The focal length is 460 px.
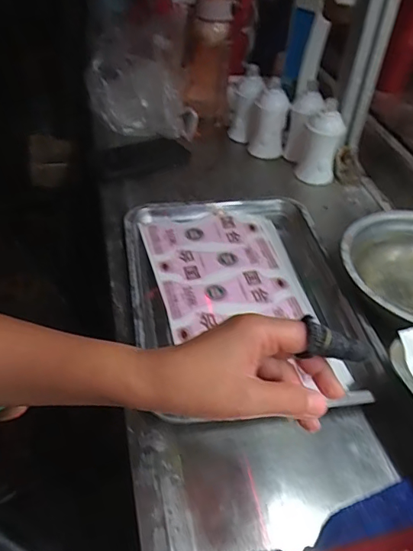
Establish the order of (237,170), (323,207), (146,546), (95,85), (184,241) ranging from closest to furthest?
(146,546) < (184,241) < (323,207) < (237,170) < (95,85)

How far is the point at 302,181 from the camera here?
76.5cm

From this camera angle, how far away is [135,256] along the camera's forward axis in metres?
0.57

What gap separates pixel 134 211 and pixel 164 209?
4.4 centimetres

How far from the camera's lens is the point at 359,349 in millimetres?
313

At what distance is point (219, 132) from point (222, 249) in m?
0.35

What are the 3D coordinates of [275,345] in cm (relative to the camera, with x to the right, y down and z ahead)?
(4.5, 4.7, 30.4)

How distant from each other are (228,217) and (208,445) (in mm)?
346

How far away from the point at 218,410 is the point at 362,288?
0.975ft

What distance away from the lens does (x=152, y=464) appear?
0.39 meters

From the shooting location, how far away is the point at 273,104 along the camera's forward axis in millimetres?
768

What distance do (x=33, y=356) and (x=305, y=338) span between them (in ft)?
0.62

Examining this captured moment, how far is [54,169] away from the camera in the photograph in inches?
39.61

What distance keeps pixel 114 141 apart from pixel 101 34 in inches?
9.65

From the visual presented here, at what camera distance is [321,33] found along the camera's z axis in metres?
0.87

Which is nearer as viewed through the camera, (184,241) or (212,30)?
(184,241)

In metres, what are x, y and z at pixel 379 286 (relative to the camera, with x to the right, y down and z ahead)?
(0.209, 0.015, 0.570)

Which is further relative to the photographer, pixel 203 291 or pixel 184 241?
pixel 184 241

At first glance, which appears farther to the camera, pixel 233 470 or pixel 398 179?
pixel 398 179

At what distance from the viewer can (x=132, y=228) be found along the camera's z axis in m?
0.63

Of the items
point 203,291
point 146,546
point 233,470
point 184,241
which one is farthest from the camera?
point 184,241

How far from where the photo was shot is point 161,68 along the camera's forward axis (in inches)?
32.92

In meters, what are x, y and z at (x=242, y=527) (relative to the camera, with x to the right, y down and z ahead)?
(0.029, 0.209, 0.367)
